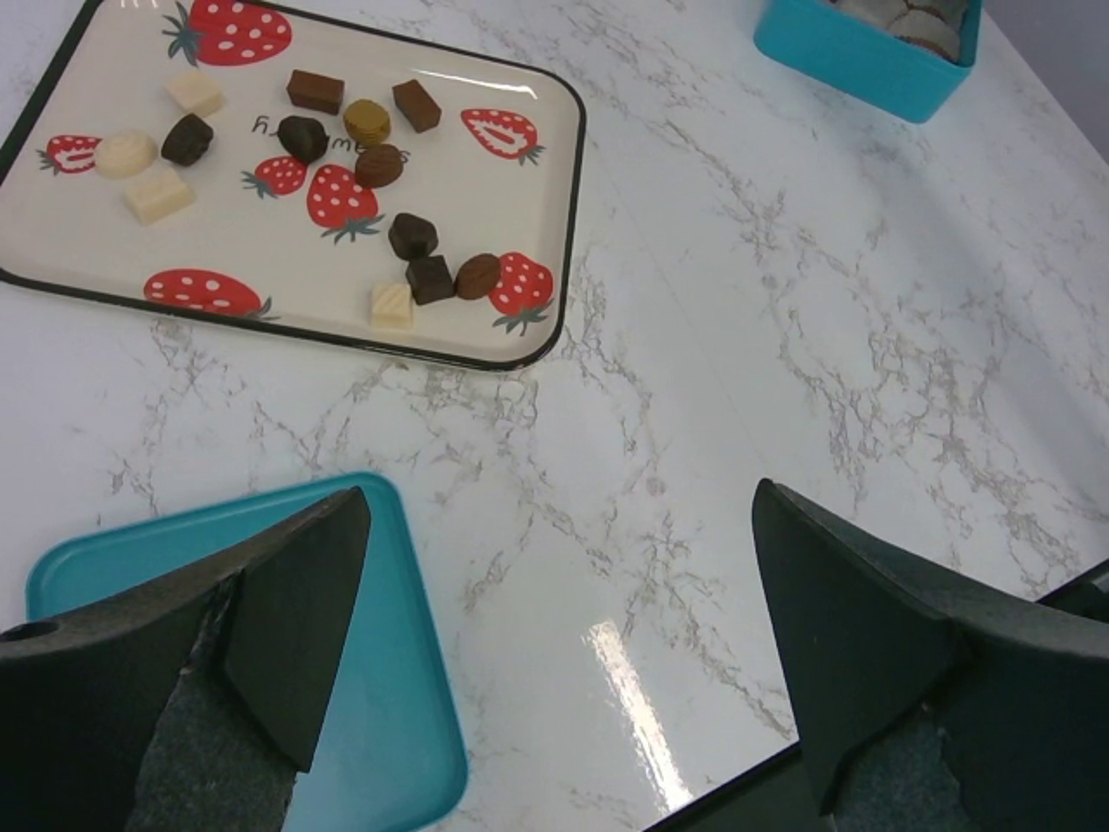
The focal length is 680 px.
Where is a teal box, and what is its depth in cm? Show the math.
Location: (806, 35)
Edges: (778, 61), (974, 61)
Span in the image = 974 - 778 = 196 px
True span ≈ 17.1 cm
Depth = focal length × true span / span in the image = 680 × 17.1 / 196 = 59.3 cm
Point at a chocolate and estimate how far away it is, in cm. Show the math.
Location: (413, 103)
Edges: (401, 85), (433, 126)
Span in the image = √((433 - 401)² + (126 - 85)²) = 52 px
True span ≈ 3.8 cm
Depth = focal length × true span / span in the image = 680 × 3.8 / 52 = 49.7 cm
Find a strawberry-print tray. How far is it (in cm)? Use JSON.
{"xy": [279, 250], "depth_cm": 43.5}
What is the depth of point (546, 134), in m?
0.517
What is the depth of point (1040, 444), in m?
0.510
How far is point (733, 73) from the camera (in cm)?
59.5
